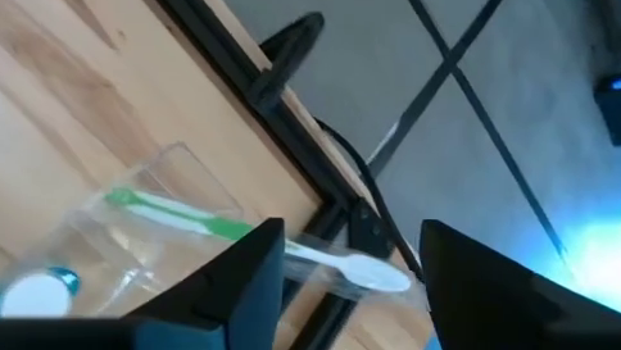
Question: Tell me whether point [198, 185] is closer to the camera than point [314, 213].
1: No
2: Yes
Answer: 2

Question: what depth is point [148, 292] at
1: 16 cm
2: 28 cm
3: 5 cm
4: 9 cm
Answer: 2

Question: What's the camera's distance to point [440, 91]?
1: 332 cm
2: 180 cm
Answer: 2

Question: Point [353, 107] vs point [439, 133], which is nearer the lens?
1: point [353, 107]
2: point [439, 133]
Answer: 1

